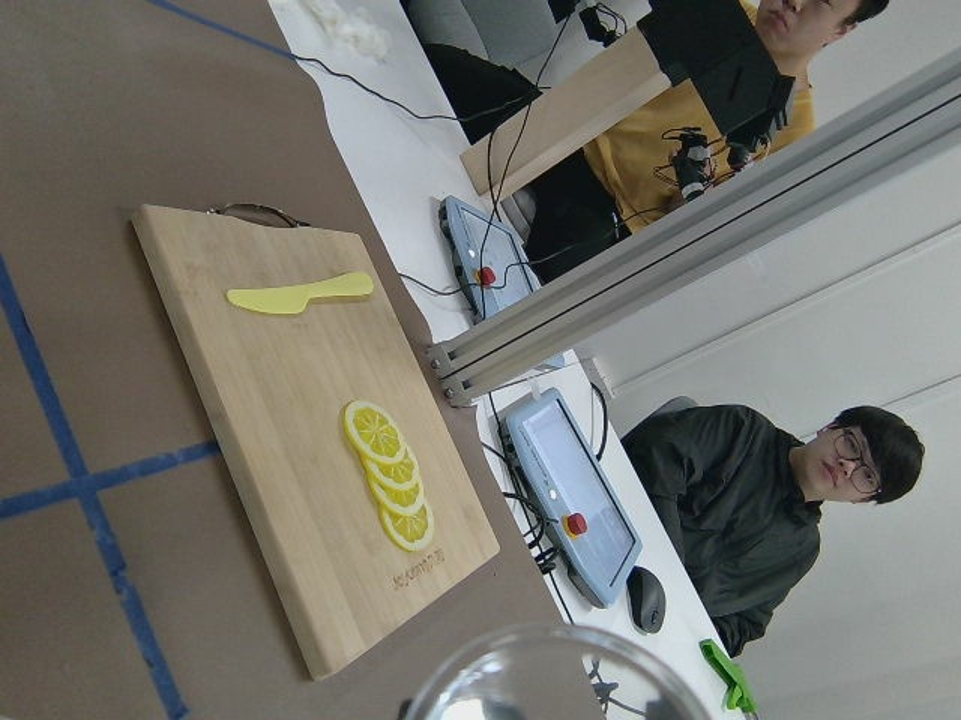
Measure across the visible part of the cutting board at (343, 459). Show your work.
True span ≈ 32.2 cm
Opposite edges: (249, 224), (407, 618)
Span in the image = sqrt((407 - 249)^2 + (618 - 224)^2) = 424 px
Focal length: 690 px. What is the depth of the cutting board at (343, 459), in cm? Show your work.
Depth = focal length * true span / span in the image = 690 * 32.2 / 424 = 52.4 cm
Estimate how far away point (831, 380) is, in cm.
230.6
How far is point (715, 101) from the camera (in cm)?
114.3
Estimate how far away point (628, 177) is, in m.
1.618
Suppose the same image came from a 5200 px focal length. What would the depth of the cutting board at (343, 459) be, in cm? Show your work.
Depth = focal length * true span / span in the image = 5200 * 32.2 / 424 = 394.9 cm
